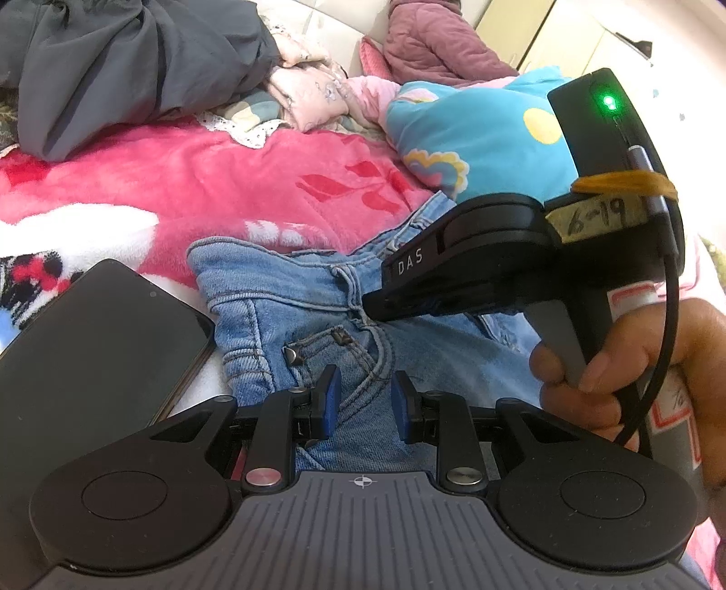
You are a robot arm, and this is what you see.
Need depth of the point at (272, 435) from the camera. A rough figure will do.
About 7 cm.
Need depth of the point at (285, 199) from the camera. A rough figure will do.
About 26 cm.
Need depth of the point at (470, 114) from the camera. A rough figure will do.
About 38 cm.
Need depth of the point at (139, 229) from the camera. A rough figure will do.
About 15 cm.
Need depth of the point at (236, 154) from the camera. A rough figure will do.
About 30 cm.
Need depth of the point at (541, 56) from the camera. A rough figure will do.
About 139 cm.
